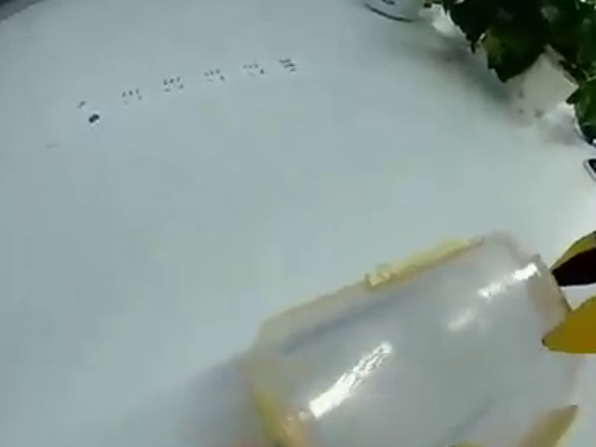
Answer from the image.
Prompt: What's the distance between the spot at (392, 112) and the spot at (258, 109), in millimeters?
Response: Looks like 140 millimeters.

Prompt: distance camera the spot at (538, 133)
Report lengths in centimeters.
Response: About 43.3 centimeters from the camera.

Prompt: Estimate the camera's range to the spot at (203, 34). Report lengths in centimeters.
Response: Looks like 37.4 centimeters.

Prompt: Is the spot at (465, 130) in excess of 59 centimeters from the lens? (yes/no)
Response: No

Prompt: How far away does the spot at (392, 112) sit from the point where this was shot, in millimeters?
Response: Approximately 343 millimeters.

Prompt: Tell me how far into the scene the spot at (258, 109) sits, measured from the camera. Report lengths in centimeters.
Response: Looks like 30.0 centimeters.

